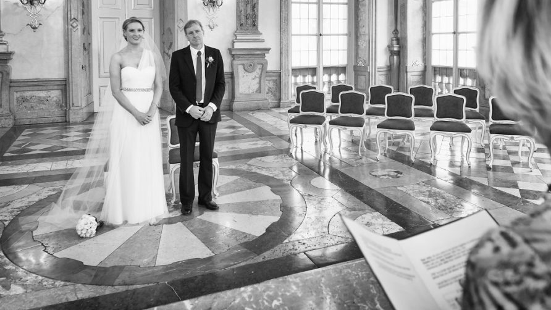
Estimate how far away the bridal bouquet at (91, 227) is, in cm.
381.6
